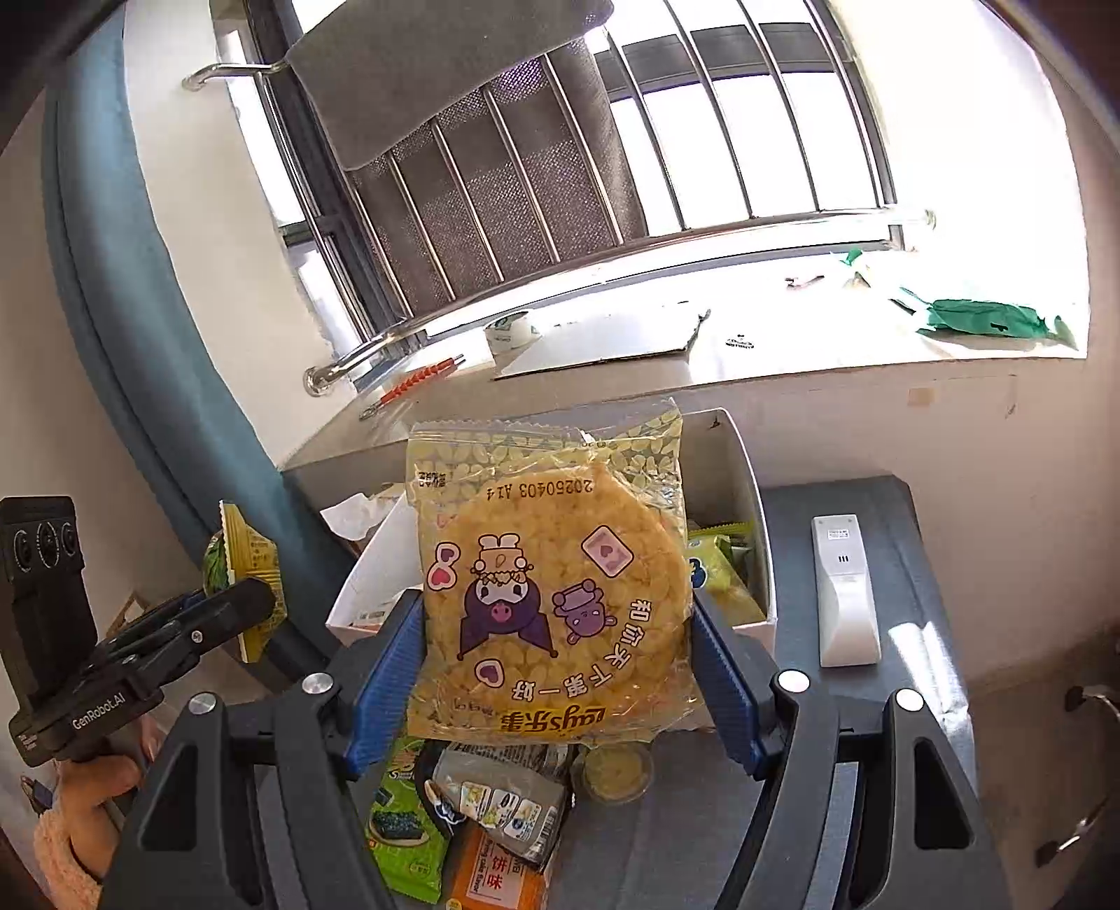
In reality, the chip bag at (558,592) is 0.069 m wide.
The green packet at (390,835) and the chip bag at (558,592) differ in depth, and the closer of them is the chip bag.
